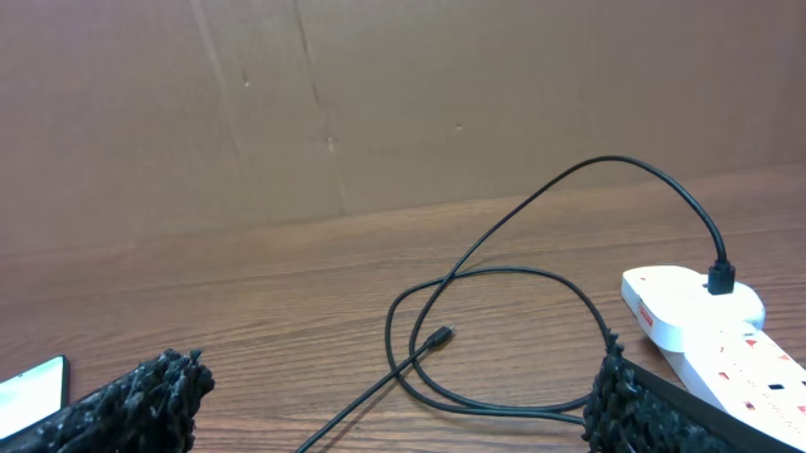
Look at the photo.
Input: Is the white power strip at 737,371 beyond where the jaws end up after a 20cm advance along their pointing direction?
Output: no
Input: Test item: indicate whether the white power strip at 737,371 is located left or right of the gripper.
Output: Confirmed: right.
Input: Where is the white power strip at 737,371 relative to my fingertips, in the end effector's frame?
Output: It's 21.3cm to the right, 12.0cm down and 12.4cm forward in the gripper's frame.
